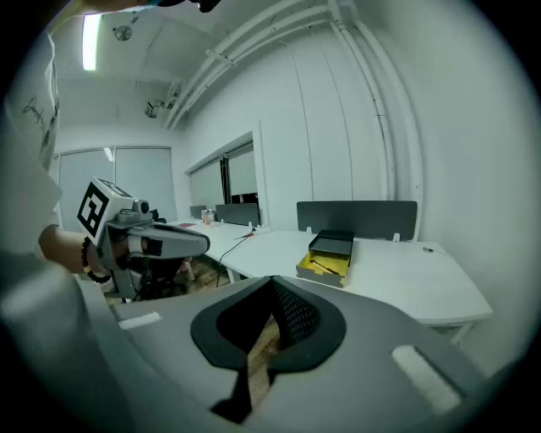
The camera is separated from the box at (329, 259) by 56.6 cm.
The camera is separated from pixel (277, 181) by 114.9 cm.
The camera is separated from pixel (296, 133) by 95.9 cm.
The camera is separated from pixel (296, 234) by 96.1 cm.
